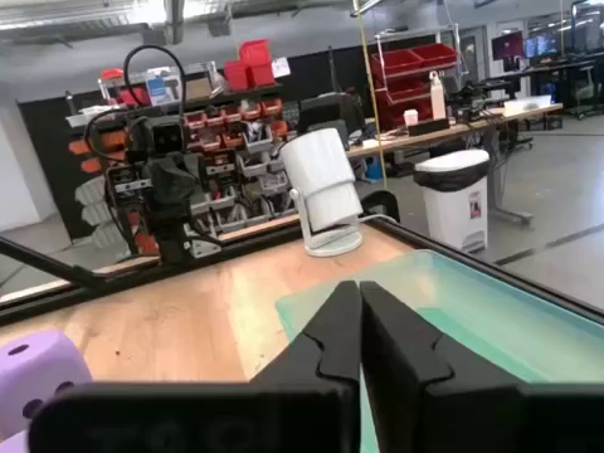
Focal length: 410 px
[request] Judging by depth only, is point 576,59 nearer to the viewer than point 583,373?
[reply] nope
[request] Depth estimate for point 579,287, please.
[reply] 5.9 feet
[request] Distance of point 380,150 from camera < 3 feet?
[reply] nope
[request] What's the depth to point 558,32?
[reply] 15.4 feet
[request] How far is point 493,261 from me, looking through this camera?
[reply] 7.3 feet
